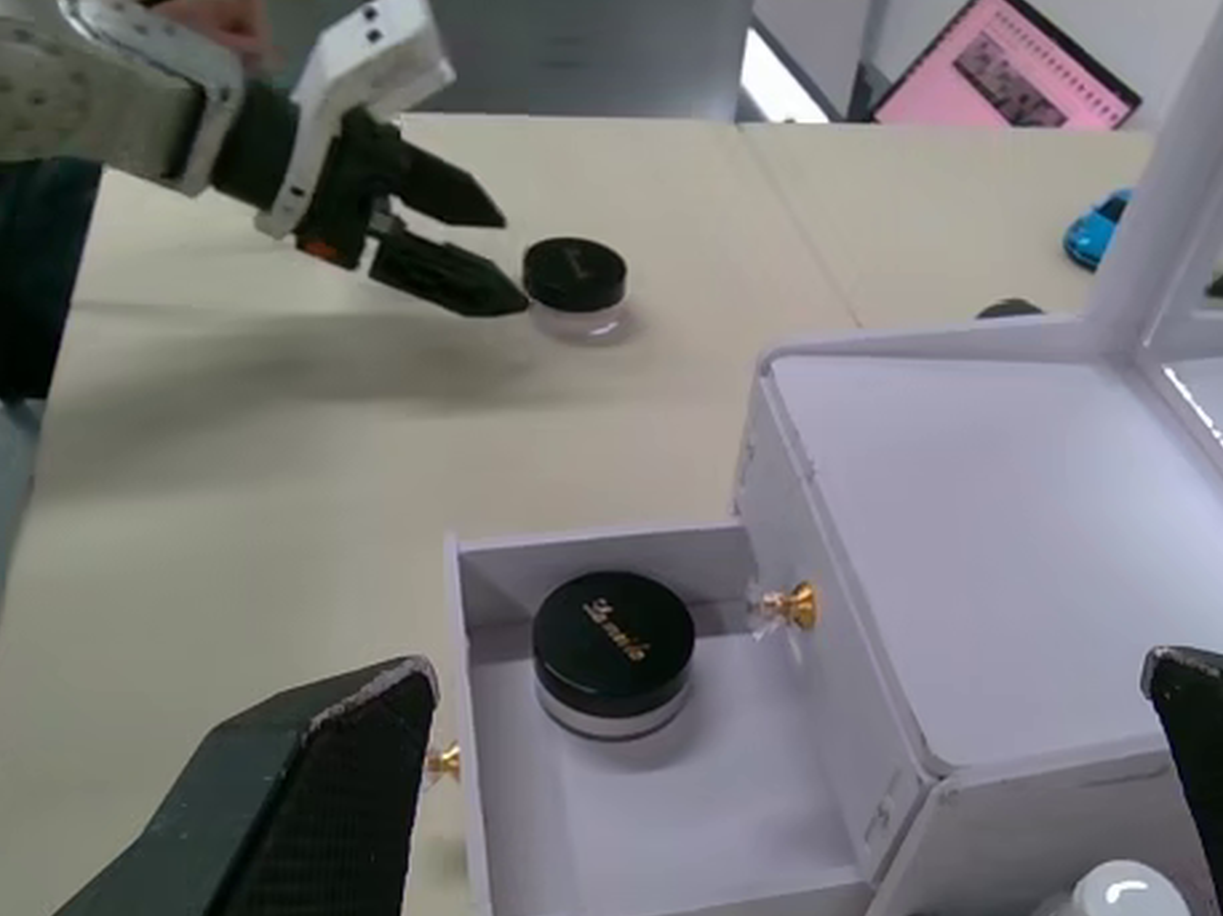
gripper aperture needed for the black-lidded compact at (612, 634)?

The black-lidded compact at (612, 634): about 4.9 centimeters.

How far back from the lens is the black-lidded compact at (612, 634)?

Estimated at 33.5 centimeters.

